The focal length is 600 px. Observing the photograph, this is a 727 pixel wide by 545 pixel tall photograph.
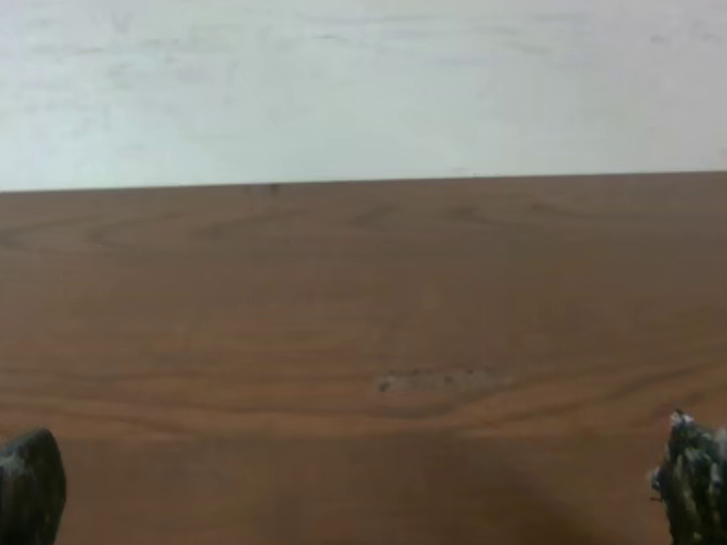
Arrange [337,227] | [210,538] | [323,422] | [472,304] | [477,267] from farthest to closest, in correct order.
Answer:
1. [337,227]
2. [477,267]
3. [472,304]
4. [323,422]
5. [210,538]

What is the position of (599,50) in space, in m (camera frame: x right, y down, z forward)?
(0.218, -0.205, 0.557)

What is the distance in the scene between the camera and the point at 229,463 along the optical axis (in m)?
0.313

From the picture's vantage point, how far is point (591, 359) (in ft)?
1.231

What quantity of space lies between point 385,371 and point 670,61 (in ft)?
1.381

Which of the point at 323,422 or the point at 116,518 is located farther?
the point at 323,422

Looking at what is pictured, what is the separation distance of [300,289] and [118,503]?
203mm

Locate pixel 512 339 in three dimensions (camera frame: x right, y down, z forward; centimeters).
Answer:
(9.8, 4.4, 39.5)

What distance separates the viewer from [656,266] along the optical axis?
18.38 inches

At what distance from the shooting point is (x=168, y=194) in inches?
23.94

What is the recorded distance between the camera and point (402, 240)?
512mm

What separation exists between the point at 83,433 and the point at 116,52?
380 millimetres

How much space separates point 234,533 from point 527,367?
0.198 metres

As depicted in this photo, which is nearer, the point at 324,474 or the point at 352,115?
the point at 324,474

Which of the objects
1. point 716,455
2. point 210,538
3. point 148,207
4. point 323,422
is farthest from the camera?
point 148,207

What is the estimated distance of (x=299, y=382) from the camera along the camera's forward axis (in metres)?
0.365

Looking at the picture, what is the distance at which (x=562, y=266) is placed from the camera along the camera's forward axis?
0.470 meters

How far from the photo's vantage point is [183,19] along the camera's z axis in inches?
21.35

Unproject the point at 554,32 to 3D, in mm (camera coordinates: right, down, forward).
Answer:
(174, -219, 549)

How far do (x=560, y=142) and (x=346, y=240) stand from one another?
0.818 ft

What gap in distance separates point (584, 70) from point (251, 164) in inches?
13.20

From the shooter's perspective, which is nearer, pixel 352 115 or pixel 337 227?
pixel 337 227

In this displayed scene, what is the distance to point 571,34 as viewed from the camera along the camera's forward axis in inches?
21.66
